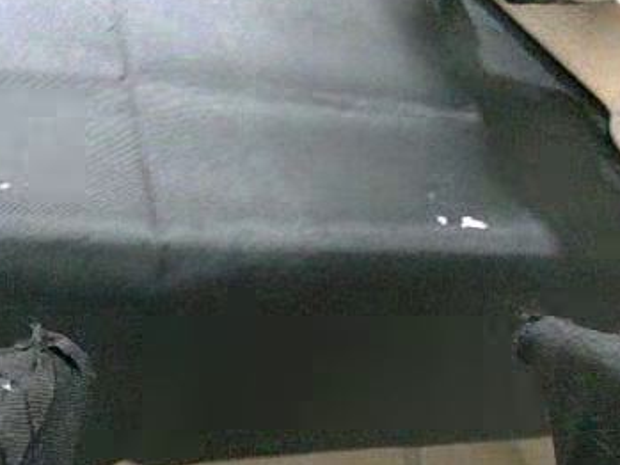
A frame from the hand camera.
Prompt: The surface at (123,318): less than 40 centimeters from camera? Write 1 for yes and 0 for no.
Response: 1

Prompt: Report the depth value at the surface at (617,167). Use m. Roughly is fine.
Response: 0.33 meters

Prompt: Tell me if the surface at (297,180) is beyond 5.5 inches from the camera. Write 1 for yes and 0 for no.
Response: 1

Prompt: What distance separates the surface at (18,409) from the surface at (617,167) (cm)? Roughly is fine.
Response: 31 centimeters

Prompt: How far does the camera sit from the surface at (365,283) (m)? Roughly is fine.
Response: 0.24 meters

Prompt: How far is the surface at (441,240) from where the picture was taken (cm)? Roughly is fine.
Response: 26 centimeters

